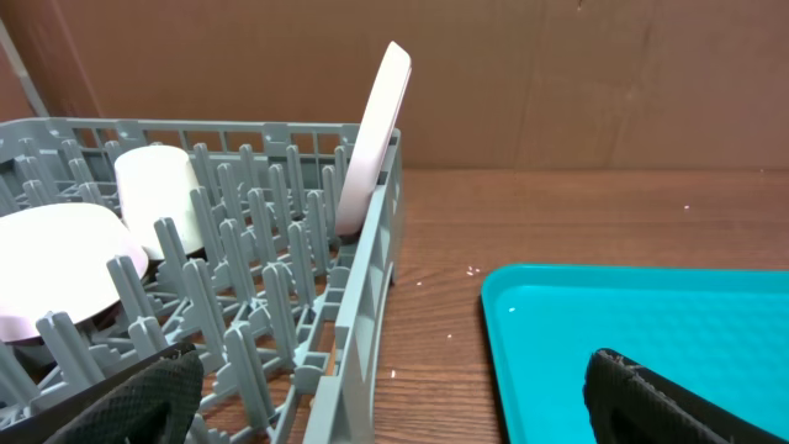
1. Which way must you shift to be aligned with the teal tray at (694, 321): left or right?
right
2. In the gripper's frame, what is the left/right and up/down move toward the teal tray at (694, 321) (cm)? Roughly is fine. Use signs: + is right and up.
25, -15
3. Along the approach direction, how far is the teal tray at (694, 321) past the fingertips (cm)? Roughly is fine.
20
